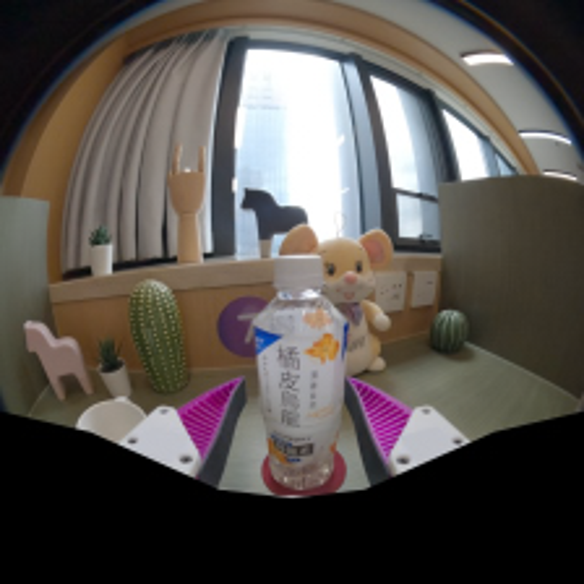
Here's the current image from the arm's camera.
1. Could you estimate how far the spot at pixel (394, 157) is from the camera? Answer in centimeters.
104.5 cm
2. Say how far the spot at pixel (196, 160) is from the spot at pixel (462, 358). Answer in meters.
0.917 m
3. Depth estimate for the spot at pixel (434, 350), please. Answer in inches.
16.6 in
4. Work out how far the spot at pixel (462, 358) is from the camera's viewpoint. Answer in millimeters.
367 mm
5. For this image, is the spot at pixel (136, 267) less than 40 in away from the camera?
Yes
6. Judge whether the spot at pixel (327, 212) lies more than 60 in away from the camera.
No
